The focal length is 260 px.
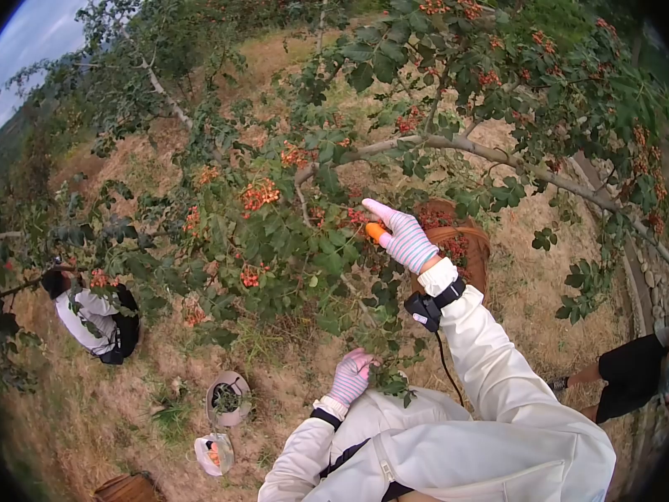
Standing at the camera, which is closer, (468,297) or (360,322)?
(468,297)

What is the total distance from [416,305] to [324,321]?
6.17 inches

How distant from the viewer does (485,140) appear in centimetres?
251.5

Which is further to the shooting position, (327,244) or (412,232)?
(327,244)

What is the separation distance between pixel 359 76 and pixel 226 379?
154.6 cm

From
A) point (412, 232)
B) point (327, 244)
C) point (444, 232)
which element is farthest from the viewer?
point (444, 232)

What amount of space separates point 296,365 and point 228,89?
4209 mm

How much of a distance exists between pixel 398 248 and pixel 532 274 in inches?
77.17

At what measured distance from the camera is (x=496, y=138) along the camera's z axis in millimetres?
2568

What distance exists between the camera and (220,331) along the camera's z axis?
42.9 cm

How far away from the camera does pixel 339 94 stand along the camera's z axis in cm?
298.3

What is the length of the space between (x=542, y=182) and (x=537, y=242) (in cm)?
15.1

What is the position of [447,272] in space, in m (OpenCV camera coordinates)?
(0.170, 0.033, 0.362)

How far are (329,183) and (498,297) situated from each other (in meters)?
1.55

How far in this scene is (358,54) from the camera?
0.27m

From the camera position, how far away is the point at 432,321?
1.236 ft

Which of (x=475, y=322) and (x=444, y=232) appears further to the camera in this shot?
(x=444, y=232)

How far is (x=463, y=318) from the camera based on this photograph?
34.0cm

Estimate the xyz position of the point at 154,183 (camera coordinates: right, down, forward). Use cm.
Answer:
(-215.8, -79.9, 245.3)

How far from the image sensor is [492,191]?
0.39 m

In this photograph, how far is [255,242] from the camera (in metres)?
0.37

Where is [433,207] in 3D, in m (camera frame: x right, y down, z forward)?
(0.397, -0.175, 0.969)

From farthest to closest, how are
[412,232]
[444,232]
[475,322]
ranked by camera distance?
[444,232] > [412,232] > [475,322]
